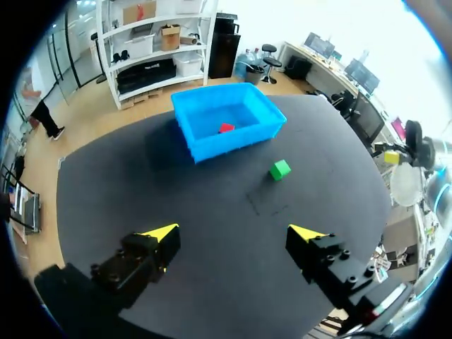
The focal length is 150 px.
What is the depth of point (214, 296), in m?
0.188
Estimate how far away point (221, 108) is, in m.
0.388
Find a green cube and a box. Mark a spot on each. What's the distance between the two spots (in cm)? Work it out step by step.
Green cube: pixel (280, 169), depth ≈ 29.5 cm
Box: pixel (226, 145), depth ≈ 29.7 cm
Gap in the image plane ≈ 12.2 cm
Depth gap = 29.7 - 29.5 = 0.2 cm
Distance = √(gap in the image plane² + depth gap²) = √(12.2² + 0.2²) = 12.2 cm
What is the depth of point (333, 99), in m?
1.400
